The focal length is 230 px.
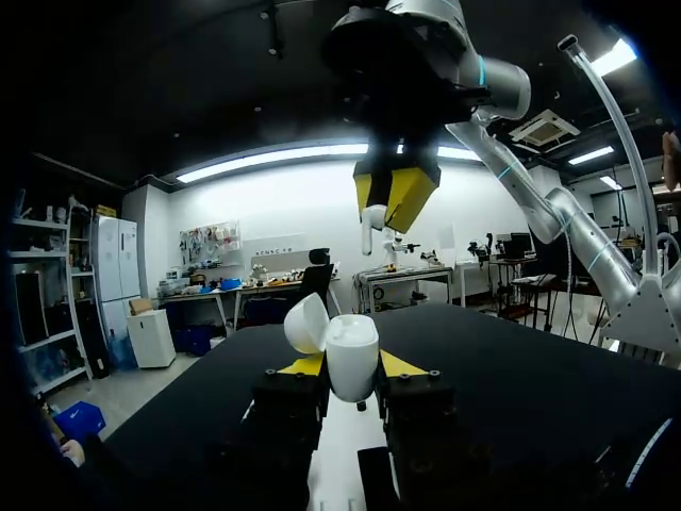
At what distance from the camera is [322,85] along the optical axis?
2.173 m

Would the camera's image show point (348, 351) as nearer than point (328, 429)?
Yes

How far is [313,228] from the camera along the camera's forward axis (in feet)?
10.122

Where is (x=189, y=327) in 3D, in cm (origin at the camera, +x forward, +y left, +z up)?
(236.1, 225.6, -80.4)

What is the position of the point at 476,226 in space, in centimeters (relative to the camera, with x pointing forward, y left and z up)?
(333.0, -200.1, 70.0)

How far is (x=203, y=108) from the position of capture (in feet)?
6.278

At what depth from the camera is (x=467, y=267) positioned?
273.0 centimetres

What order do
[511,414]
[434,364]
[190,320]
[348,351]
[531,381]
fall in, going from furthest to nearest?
1. [190,320]
2. [434,364]
3. [531,381]
4. [511,414]
5. [348,351]

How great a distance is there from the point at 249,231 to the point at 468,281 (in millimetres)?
3515

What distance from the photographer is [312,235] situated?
3.078m

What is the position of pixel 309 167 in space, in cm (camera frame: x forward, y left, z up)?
(312.1, 71.5, 152.5)

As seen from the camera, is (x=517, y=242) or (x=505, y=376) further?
(x=517, y=242)

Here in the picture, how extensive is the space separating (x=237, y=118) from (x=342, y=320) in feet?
11.559

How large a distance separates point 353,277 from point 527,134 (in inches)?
131.09

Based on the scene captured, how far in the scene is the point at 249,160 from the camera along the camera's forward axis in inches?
101.09

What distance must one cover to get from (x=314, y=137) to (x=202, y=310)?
9.967ft

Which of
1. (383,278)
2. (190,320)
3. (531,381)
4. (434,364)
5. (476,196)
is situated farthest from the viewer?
(476,196)

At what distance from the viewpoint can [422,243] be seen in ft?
10.525

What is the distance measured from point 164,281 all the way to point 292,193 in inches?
90.45

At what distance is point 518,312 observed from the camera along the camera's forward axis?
246.2 cm

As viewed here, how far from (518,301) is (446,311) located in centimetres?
309.0

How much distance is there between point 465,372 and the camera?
272 mm
